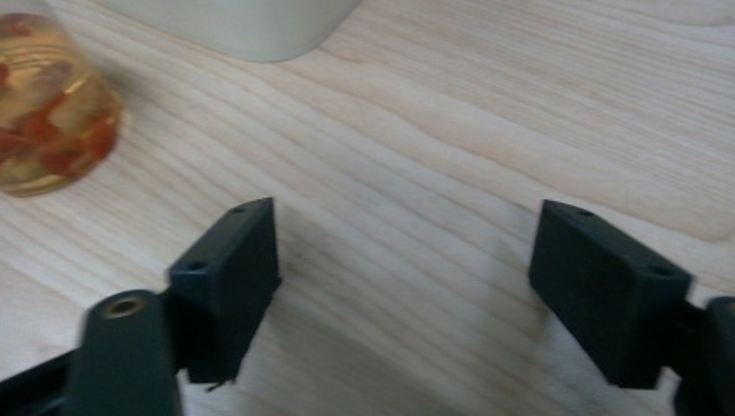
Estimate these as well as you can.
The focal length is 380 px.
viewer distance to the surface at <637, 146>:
12 cm
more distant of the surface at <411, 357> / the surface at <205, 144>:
The surface at <205, 144>
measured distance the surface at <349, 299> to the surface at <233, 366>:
4 cm
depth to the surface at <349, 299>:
10 cm
